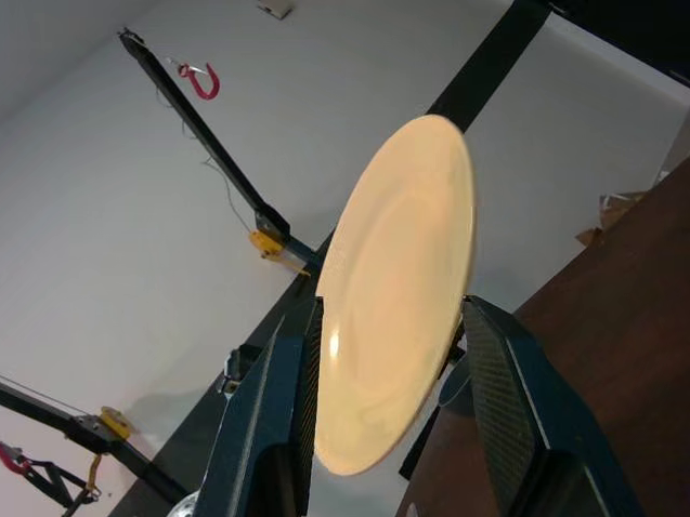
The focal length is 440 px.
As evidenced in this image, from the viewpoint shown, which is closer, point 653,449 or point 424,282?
point 424,282

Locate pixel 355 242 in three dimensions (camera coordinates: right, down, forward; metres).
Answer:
(0.007, -0.011, 0.301)

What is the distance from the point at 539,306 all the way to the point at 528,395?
645 mm

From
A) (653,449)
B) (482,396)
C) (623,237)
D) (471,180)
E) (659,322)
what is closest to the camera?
(482,396)

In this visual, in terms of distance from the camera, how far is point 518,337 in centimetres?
8.4

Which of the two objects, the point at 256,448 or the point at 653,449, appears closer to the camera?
the point at 256,448

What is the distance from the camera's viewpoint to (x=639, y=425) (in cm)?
31.0

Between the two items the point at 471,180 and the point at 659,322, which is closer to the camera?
the point at 471,180

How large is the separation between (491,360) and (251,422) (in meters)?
0.048

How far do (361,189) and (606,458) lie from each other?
24.5 cm

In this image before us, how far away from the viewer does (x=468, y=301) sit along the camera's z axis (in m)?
0.107

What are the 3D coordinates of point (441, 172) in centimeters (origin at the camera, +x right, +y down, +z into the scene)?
(4.7, -4.3, 21.5)

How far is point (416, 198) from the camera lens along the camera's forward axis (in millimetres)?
242

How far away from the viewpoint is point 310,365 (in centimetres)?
8.1

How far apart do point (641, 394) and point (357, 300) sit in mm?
234

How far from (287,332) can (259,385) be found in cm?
1.4

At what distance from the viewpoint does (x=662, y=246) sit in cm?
43.4

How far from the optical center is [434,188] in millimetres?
222

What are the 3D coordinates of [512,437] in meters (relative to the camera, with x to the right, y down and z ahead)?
(0.028, 0.030, 0.074)

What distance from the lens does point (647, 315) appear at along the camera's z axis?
0.385 meters

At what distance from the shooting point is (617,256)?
0.516 m

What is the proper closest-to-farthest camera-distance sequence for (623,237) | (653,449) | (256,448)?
(256,448) → (653,449) → (623,237)
